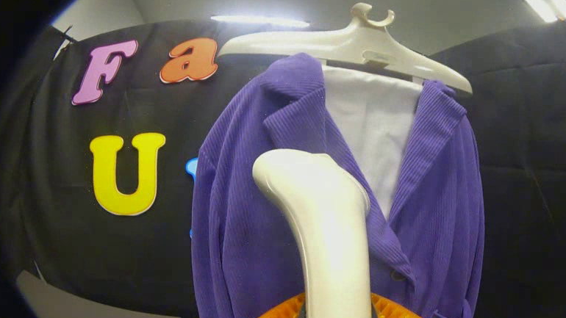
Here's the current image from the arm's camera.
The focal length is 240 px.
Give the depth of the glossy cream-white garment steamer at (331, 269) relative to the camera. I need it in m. about 0.097 m
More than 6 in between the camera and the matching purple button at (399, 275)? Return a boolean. true
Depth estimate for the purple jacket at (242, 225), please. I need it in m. about 0.210 m
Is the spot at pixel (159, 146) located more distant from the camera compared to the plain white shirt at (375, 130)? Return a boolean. true
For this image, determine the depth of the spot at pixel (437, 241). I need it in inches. about 8.5 in
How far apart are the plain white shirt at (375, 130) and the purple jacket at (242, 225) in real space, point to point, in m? about 0.180 m
